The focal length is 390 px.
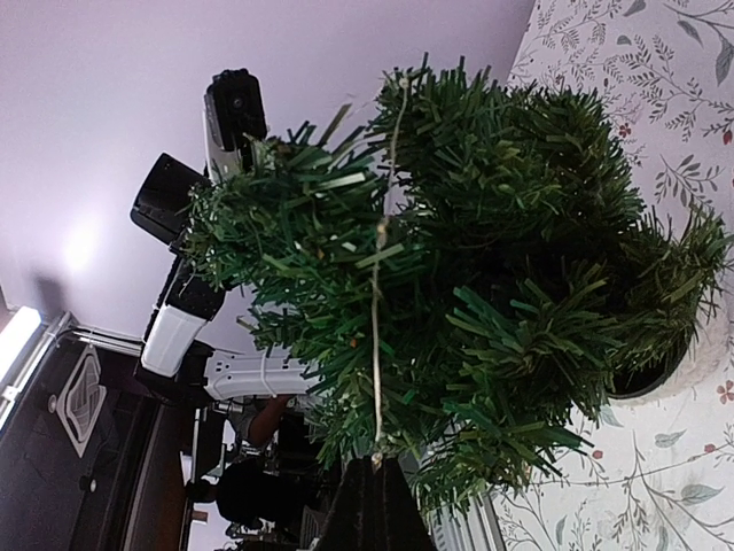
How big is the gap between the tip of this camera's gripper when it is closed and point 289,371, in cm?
46.8

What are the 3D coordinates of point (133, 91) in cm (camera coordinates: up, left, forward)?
(28.3, 36.6, 48.9)

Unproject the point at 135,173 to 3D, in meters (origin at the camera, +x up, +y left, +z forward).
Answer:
(0.166, 0.390, 0.564)

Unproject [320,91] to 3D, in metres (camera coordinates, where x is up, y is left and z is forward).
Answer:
(0.272, 0.072, 0.540)

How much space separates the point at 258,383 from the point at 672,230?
52.5 centimetres

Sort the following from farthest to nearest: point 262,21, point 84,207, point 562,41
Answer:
point 84,207 → point 262,21 → point 562,41

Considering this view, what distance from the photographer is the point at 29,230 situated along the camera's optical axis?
1.892 ft

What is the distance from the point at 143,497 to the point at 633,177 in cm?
477.7

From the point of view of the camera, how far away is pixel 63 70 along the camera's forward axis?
0.440 metres

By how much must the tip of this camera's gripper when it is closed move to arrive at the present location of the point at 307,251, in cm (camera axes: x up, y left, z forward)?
(5.8, 1.8, 1.3)

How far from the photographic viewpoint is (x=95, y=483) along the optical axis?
315.6 centimetres

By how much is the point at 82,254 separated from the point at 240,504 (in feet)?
8.406

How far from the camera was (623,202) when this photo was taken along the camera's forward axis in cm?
11.9

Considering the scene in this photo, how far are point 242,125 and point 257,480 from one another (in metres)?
3.028

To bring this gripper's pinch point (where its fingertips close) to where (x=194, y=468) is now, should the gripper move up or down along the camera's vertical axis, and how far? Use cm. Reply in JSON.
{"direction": "down", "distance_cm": 45.9}

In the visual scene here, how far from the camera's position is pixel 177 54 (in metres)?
0.474

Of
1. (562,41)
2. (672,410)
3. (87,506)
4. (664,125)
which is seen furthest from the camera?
(87,506)

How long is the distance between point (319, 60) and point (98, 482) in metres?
4.750

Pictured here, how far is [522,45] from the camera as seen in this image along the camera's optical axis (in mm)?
455

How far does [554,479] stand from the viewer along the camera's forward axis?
284 millimetres

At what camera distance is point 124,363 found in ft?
2.637

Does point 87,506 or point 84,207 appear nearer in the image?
point 84,207

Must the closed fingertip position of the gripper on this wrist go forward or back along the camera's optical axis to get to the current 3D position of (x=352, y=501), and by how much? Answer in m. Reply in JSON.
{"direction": "back", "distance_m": 0.022}

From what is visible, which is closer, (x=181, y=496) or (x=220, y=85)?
(x=220, y=85)

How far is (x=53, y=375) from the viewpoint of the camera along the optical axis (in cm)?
262.1

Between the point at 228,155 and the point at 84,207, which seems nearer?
the point at 228,155

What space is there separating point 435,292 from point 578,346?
0.044 meters
